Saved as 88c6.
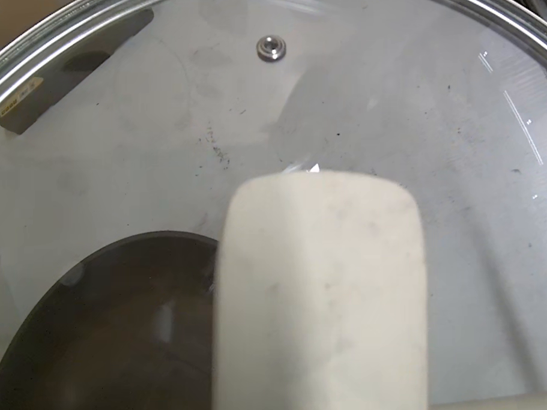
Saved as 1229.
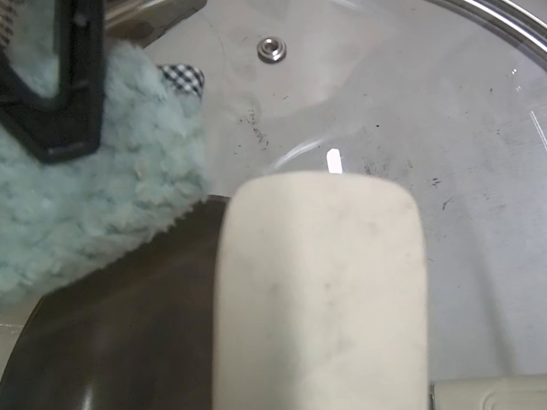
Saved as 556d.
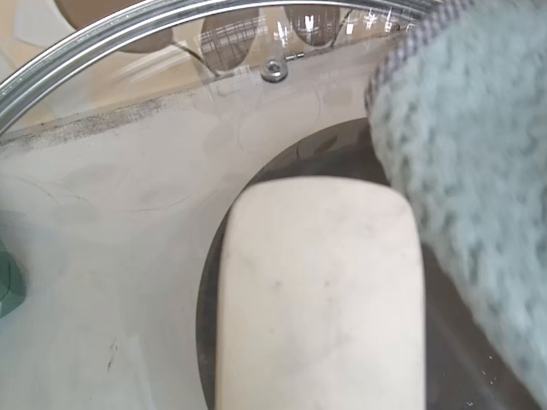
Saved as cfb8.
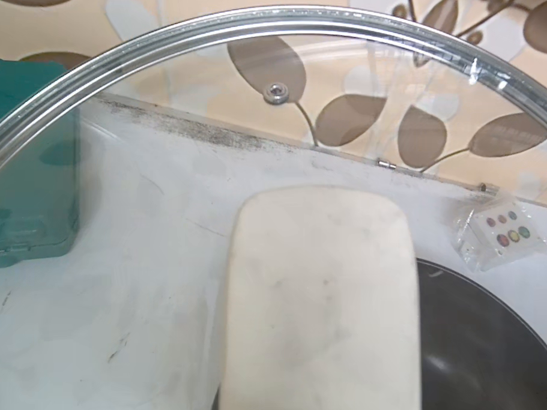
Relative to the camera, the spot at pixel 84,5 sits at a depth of forty-five centimetres.
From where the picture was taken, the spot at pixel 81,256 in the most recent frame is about thirty-nine centimetres away.
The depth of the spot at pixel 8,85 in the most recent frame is forty-one centimetres.
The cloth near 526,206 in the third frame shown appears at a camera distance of eleven centimetres.
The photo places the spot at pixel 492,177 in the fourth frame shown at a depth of fifty-two centimetres.
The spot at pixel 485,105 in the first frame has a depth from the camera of thirty-two centimetres.
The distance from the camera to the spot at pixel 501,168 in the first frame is thirty centimetres.
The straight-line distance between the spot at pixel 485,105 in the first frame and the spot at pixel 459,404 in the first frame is twenty-three centimetres.
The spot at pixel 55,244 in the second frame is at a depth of twelve centimetres.
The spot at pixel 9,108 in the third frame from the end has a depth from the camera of ten centimetres.
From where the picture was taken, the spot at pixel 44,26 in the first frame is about twenty centimetres away.
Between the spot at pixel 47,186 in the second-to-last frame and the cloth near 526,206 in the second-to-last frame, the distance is forty-five centimetres.
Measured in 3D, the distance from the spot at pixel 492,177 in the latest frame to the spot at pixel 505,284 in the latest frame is fourteen centimetres.
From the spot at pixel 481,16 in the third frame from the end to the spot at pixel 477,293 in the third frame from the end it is twenty centimetres.
